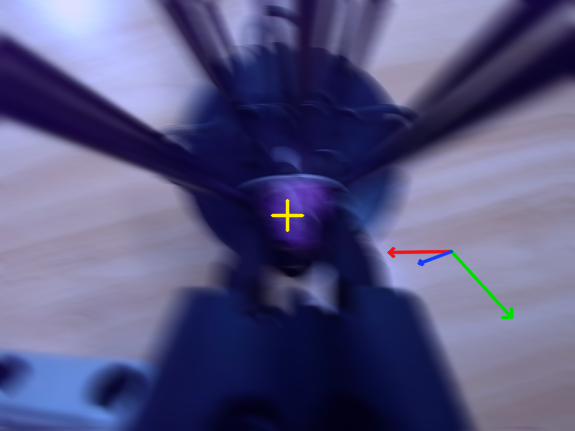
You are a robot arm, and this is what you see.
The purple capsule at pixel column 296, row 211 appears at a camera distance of 9.7 centimetres.
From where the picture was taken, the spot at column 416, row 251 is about 14.2 centimetres away.
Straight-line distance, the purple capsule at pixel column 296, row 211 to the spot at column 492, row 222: 11.7 centimetres.
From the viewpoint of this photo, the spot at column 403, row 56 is 14.6 centimetres away.
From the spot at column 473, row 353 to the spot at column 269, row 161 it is 15.0 centimetres.
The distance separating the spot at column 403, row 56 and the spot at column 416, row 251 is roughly 10.5 centimetres.
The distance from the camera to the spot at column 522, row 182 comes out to 14.2 centimetres.
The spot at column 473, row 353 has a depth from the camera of 13.9 centimetres.
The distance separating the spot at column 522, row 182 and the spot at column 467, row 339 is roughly 9.1 centimetres.
